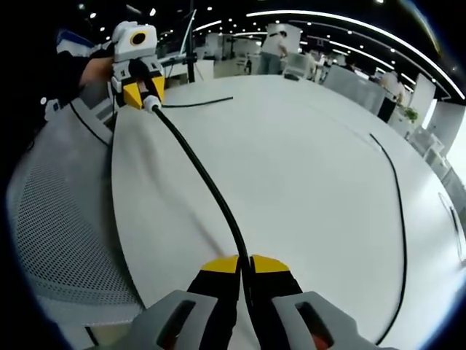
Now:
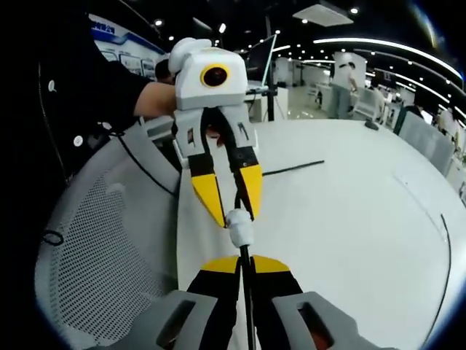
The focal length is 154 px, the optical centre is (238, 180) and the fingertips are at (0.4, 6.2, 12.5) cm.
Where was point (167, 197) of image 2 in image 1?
[103, 148]
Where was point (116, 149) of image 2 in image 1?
[65, 113]
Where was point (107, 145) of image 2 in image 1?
[58, 111]
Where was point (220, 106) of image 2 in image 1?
[140, 57]
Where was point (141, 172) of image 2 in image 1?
[83, 126]
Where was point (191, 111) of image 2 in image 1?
[123, 61]
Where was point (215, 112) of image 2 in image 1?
[137, 61]
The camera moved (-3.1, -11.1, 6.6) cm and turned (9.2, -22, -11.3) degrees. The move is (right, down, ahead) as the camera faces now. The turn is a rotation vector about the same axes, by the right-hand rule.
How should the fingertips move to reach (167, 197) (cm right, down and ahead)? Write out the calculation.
In image 1: (103, 148)
Lens distortion: too large to triangulate
Depth ≈ 28.1 cm
Right of the camera ≈ -14.0 cm
Down from the camera ≈ 3.5 cm
Offset = (right, down, depth) − fingertips = (-14.0, 3.5, 28.1) − (0.4, 6.2, 12.5) = (-14.4, -2.7, 15.6) cm
Would closing now pinch that exact spot? no
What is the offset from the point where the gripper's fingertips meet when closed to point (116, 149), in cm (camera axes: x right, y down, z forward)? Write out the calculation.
In image 1: (65, 113)
Lens distortion: too large to triangulate
Depth ≈ 20.3 cm
Right of the camera ≈ -21.2 cm
Down from the camera ≈ -5.3 cm
Offset = (right, down, depth) − fingertips = (-21.2, -5.3, 20.3) − (0.4, 6.2, 12.5) = (-21.6, -11.5, 7.8) cm
Would closing now pinch that exact spot? no
